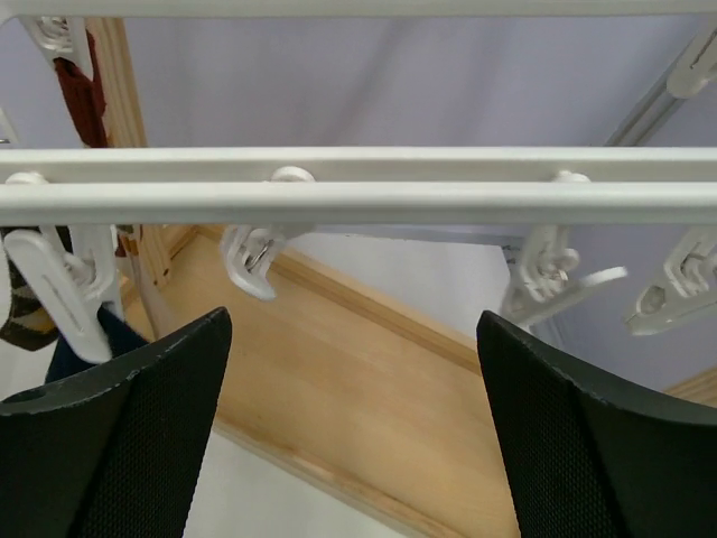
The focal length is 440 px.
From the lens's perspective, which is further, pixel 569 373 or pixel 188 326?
pixel 188 326

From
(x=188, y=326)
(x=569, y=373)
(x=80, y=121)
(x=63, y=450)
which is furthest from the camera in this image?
(x=80, y=121)

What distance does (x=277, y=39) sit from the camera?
0.47 m

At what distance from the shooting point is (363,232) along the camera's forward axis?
2.281 feet

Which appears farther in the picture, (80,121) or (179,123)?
(179,123)

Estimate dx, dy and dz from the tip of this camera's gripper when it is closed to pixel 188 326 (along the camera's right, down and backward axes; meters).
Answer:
(-0.047, -0.001, 0.023)

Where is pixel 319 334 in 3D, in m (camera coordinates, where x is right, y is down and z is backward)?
(-0.052, 0.085, -0.568)

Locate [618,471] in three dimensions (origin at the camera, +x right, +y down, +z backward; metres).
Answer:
(0.041, 0.032, -0.068)

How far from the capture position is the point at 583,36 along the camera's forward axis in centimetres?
50.2

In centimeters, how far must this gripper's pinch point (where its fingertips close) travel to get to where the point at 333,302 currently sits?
45.4

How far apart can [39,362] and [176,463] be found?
1.578ft

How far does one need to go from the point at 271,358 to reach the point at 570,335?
472 mm

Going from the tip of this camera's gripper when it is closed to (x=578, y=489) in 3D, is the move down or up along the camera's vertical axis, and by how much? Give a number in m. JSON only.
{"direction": "down", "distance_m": 0.023}

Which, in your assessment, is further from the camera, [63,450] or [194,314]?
[194,314]

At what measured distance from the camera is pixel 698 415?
0.07 metres

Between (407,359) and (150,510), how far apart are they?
500mm

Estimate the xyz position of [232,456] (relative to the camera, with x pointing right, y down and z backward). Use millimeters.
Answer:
(-137, 201, -466)

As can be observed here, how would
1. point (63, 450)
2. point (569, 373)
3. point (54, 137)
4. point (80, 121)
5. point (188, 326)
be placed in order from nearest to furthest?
point (63, 450), point (569, 373), point (188, 326), point (80, 121), point (54, 137)

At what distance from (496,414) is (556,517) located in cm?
4.0

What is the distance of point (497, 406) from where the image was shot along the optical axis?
127mm

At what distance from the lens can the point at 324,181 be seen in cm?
10.8

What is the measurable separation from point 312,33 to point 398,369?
0.41 metres

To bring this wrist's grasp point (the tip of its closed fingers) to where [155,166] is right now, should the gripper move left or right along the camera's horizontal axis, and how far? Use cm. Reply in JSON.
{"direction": "left", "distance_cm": 4.6}

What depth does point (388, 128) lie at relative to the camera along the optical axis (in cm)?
57.2

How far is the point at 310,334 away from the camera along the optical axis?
1.856 feet

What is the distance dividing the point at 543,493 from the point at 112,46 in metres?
0.38

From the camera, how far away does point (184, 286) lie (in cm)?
56.3
